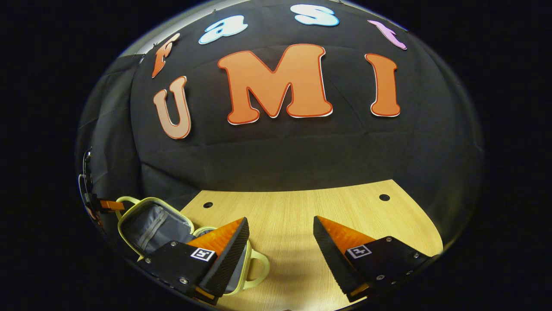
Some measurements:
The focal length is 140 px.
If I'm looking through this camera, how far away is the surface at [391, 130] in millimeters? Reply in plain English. The camera depth at the surface at [391, 130] is 407mm.
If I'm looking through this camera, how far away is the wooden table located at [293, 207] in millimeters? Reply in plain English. The camera depth at the wooden table located at [293, 207] is 536mm.
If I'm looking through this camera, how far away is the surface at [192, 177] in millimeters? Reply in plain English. The camera depth at the surface at [192, 177] is 638mm.
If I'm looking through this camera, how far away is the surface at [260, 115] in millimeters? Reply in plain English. The camera depth at the surface at [260, 115] is 444mm.
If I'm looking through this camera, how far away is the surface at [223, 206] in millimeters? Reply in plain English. The camera depth at the surface at [223, 206] is 576mm.
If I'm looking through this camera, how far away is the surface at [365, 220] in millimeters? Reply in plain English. The camera depth at the surface at [365, 220] is 390mm.
